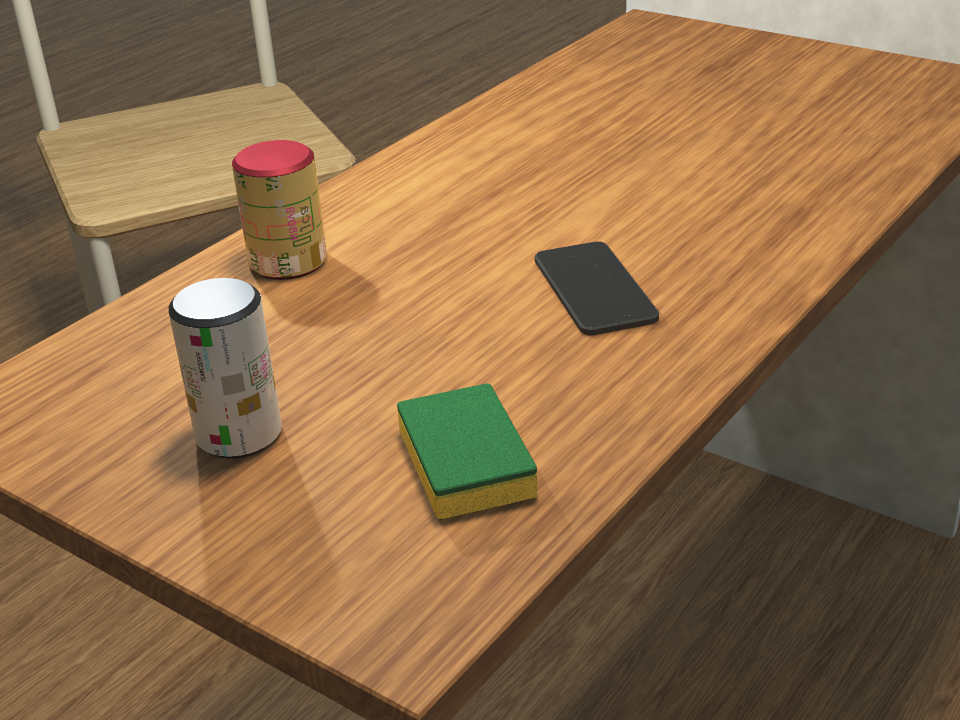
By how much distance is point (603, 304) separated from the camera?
1121 mm

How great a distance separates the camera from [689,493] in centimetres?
201.9

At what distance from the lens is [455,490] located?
0.891 metres

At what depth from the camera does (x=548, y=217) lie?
4.205ft

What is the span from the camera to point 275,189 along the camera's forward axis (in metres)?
1.149

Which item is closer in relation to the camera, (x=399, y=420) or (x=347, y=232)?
(x=399, y=420)

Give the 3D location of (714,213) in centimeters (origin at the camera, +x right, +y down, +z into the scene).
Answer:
(22.9, -14.3, 127.1)

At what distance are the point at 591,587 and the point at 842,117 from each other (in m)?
0.758

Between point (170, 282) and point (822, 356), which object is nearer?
point (170, 282)

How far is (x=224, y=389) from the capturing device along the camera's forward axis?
0.937 meters

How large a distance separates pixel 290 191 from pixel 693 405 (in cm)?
40.9

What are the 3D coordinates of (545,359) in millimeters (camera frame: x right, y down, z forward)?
(54, 0, 1068)

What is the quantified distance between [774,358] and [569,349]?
0.555ft

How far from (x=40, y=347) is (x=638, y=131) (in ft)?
2.253

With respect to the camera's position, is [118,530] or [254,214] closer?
[118,530]

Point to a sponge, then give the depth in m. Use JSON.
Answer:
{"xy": [466, 451], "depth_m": 0.922}

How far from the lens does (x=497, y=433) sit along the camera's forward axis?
938mm

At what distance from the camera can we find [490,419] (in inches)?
37.53
